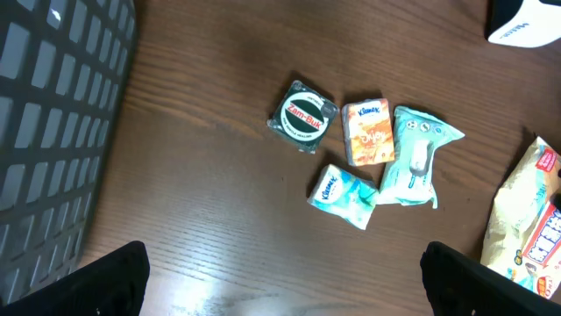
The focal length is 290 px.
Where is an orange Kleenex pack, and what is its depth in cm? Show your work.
Location: (366, 122)
Edges: (364, 101), (371, 163)
Size in pixels = √((371 - 364)² + (163 - 101)²) = 62 px
Physical size ≈ 7.2 cm
Distance from the camera = focal length × physical size / size in pixels = 290 × 7.2 / 62 = 33.7 cm
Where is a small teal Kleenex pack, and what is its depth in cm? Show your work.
Location: (344, 194)
Edges: (317, 182), (372, 209)
Size in pixels = √((372 - 317)² + (209 - 182)²) = 61 px
Physical size ≈ 7.3 cm
Distance from the camera = focal length × physical size / size in pixels = 290 × 7.3 / 61 = 34.7 cm
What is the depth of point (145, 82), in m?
0.32
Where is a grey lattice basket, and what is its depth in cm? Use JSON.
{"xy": [67, 38], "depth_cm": 17.6}
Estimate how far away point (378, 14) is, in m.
0.36
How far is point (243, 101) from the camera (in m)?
0.34
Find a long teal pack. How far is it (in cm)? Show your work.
Location: (423, 132)
Edges: (412, 204), (431, 115)
Size in pixels = √((431 - 412)² + (204 - 115)²) = 91 px
Physical size ≈ 11.0 cm
Distance from the camera = focal length × physical size / size in pixels = 290 × 11.0 / 91 = 35.1 cm
